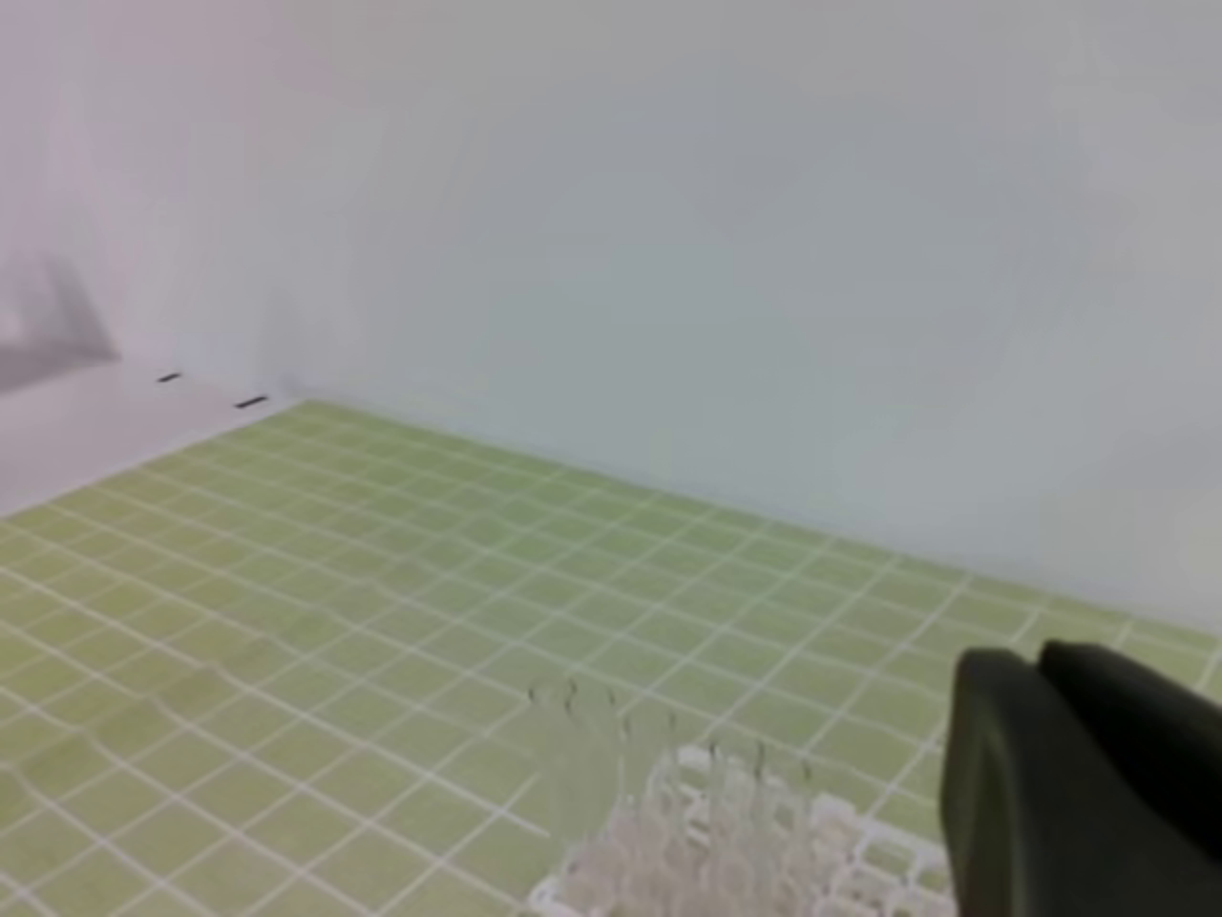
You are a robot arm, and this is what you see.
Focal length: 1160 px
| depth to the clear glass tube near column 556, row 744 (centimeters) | 59 |
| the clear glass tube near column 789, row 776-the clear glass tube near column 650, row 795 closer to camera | clear glass tube near column 650, row 795 |
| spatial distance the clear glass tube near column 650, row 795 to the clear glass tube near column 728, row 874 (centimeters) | 5 |
